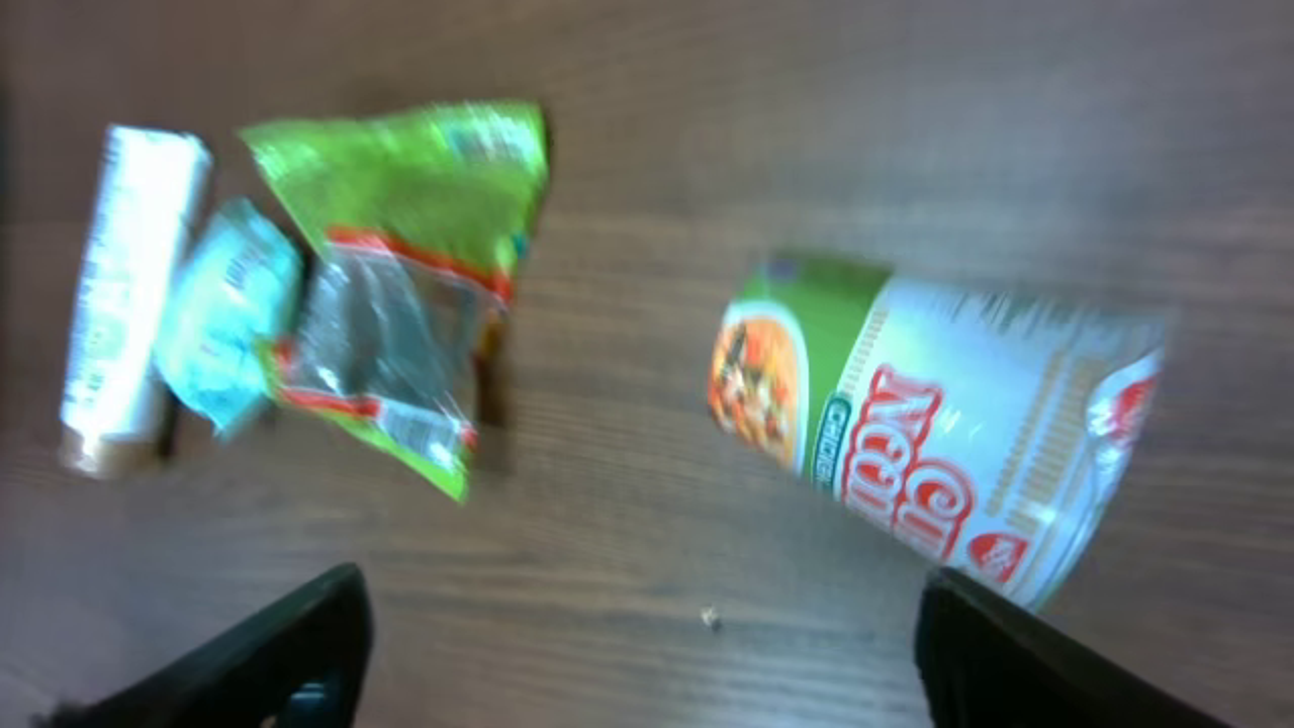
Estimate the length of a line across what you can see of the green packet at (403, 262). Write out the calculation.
Actual size ≈ 16.3 cm
Endpoints: (392, 115), (421, 474)
Size in pixels = √((421 - 392)² + (474 - 115)²) = 360 px
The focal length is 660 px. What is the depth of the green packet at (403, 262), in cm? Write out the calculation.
Distance from the camera = focal length · actual size / size in pixels = 660 · 16.3 / 360 = 29.9 cm
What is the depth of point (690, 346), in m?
0.280
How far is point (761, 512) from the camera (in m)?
0.270
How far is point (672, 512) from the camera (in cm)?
28.7
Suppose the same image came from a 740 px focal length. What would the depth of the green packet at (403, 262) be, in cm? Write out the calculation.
Distance from the camera = focal length · actual size / size in pixels = 740 · 16.3 / 360 = 33.5 cm
